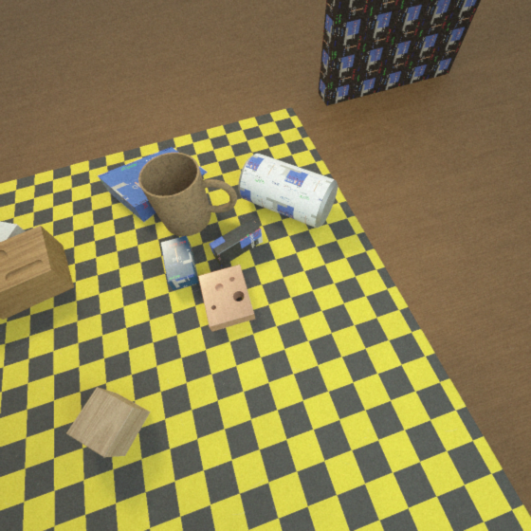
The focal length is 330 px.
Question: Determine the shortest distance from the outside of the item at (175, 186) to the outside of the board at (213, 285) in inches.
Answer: approx. 3 inches

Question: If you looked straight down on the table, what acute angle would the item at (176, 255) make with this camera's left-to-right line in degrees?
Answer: approx. 73°

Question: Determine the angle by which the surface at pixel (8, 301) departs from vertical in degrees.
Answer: approx. 0°

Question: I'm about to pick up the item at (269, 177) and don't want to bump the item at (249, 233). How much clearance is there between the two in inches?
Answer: approx. 1 inch

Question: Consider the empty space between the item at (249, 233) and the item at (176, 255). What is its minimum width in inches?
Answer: approx. 1 inch

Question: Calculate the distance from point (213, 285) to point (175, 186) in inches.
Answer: approx. 6 inches

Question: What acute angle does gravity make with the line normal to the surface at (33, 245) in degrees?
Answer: approx. 0°

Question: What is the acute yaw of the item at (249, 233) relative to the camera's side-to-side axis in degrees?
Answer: approx. 35°

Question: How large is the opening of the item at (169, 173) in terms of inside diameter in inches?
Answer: approx. 3 inches

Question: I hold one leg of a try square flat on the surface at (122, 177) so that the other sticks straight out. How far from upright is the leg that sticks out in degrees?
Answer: approx. 15°

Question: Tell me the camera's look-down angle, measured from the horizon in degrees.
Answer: approx. 61°

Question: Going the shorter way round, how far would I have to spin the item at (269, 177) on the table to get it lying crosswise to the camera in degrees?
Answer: approx. 28°

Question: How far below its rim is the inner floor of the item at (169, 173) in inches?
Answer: approx. 3 inches

